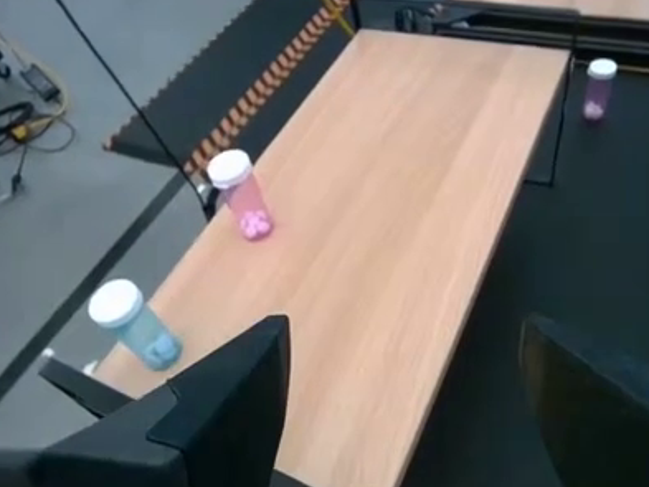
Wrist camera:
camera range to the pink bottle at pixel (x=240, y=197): 343mm
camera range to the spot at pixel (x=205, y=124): 2167mm
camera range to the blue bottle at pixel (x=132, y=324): 288mm
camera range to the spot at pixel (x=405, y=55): 475mm
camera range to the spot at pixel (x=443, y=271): 323mm
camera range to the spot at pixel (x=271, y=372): 90mm
